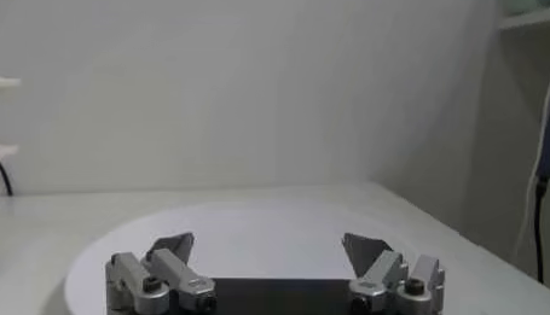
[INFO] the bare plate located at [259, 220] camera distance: 50 cm
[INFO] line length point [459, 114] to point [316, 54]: 29 cm
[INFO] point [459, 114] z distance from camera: 75 cm
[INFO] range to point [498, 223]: 81 cm
